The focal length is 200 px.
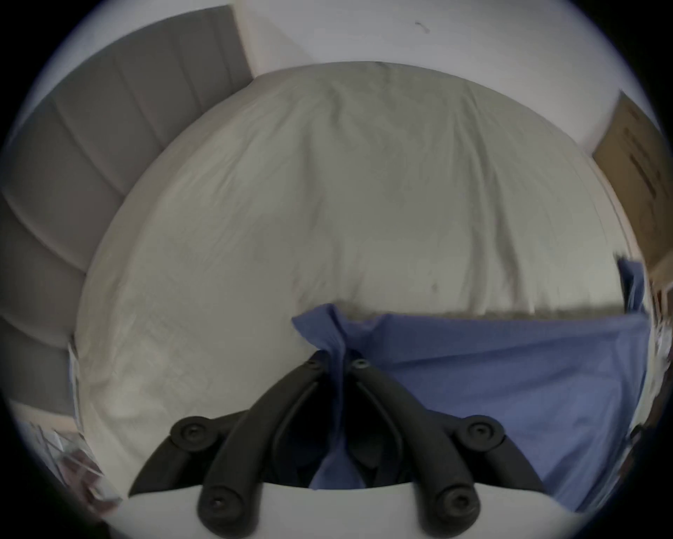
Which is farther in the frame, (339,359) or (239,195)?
(239,195)

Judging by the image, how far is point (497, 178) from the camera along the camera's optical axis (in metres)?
0.141

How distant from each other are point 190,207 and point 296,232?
0.436 feet

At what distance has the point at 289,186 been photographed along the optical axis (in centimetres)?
15.2

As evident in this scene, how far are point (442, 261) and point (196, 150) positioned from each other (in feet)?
1.179

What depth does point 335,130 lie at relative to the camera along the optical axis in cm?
18.5

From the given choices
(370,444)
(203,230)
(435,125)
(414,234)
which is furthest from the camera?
(435,125)

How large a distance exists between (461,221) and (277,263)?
0.433ft

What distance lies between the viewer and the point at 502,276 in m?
0.104

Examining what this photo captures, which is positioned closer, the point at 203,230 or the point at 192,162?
the point at 203,230

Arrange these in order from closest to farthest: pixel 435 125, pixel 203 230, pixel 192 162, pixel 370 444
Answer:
pixel 370 444 < pixel 203 230 < pixel 435 125 < pixel 192 162

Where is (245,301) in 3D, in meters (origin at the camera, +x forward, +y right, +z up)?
(0.116, -0.057, -0.019)

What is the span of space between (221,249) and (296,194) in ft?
0.236

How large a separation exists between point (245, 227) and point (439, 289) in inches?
5.56

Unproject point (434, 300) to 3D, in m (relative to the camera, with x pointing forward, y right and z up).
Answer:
(0.104, 0.056, -0.017)

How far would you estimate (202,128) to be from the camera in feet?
0.911

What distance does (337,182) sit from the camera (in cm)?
14.8

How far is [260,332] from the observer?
0.107 meters

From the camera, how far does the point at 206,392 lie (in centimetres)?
9.4

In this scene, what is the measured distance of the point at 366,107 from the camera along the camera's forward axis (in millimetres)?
211

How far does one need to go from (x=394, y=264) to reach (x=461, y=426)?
0.091 metres

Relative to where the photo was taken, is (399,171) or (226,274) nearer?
(226,274)

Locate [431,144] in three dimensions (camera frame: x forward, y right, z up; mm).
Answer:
(165, 98, 131)
